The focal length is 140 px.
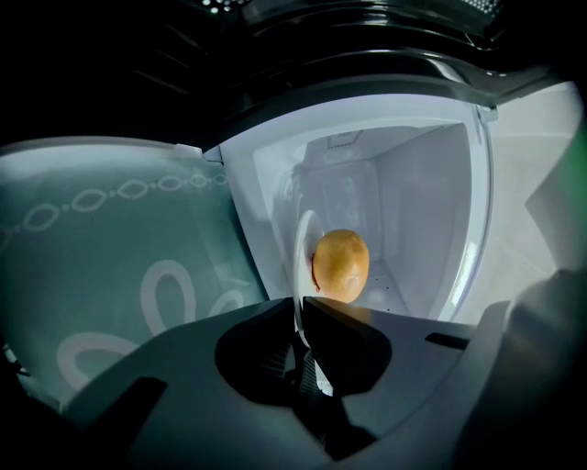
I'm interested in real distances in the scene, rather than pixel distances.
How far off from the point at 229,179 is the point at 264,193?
31 millimetres

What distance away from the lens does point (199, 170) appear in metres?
0.095

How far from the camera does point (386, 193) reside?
273 millimetres

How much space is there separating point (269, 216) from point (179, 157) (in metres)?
0.085

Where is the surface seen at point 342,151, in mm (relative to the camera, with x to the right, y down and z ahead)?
(100, -171, 259)

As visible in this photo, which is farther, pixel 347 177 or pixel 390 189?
pixel 347 177

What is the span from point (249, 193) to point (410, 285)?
0.307 m

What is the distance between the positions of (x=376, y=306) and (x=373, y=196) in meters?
0.246

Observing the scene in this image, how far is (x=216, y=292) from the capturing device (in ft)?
0.338

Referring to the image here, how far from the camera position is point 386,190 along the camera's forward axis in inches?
10.62

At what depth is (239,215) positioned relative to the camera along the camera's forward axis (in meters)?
0.112

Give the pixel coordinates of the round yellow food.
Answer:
[341, 265]

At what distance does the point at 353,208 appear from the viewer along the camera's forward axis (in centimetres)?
33.1

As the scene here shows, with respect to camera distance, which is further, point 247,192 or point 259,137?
point 247,192

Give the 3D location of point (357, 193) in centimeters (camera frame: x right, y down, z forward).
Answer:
(15.2, -9.7, 31.6)

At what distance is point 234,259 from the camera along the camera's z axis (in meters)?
0.126

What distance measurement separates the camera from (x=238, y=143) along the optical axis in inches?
3.44
